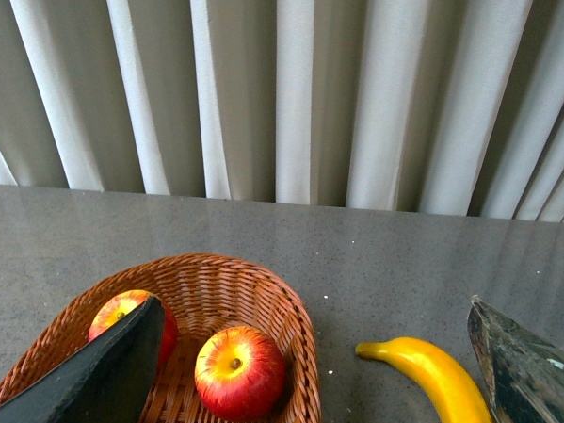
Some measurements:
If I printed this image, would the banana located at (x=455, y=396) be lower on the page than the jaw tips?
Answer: Yes
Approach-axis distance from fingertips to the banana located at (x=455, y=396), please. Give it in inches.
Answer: 4.7 in
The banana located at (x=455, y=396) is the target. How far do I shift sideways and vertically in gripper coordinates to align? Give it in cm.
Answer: 13.7 cm right, then 20.1 cm down
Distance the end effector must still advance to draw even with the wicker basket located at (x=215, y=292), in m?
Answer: 0.245 m
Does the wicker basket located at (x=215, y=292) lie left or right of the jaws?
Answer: Left
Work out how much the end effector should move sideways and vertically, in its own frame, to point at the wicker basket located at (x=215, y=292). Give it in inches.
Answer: 3.0 in left, then 7.6 in down
